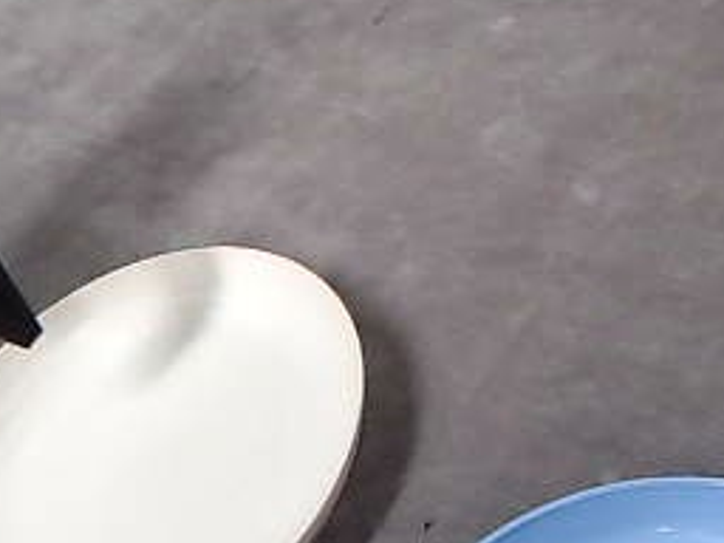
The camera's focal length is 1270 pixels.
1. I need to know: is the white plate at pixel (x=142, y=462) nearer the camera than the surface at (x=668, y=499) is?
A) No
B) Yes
A
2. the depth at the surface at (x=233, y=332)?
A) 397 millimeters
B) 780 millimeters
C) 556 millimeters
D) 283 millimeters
C
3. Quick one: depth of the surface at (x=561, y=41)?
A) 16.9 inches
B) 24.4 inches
B
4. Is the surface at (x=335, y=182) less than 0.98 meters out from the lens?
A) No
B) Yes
B
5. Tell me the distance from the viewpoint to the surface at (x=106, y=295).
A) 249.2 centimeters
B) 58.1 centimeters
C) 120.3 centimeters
B
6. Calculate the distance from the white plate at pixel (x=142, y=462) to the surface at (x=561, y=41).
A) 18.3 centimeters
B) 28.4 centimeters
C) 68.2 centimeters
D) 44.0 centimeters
B
